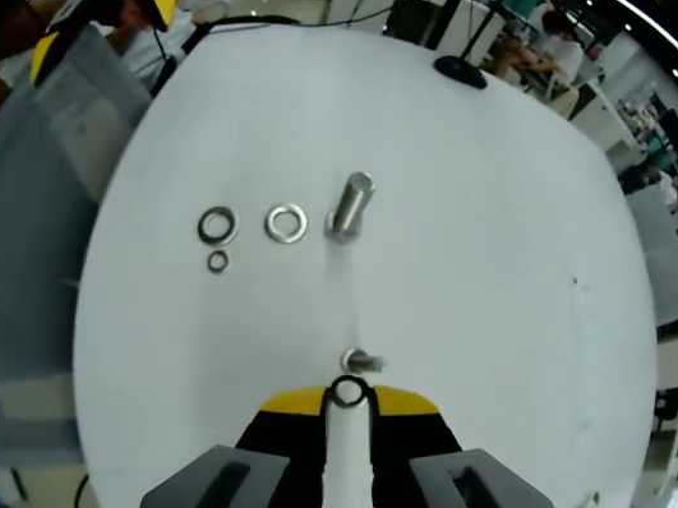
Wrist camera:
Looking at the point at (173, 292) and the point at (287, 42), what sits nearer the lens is the point at (173, 292).
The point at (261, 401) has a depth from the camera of 168 millimetres.
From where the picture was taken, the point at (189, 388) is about 160 millimetres away.
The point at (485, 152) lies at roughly 308 millimetres from the camera.
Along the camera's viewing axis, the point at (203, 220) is 207 millimetres out.
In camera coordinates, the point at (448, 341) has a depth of 208 millimetres.
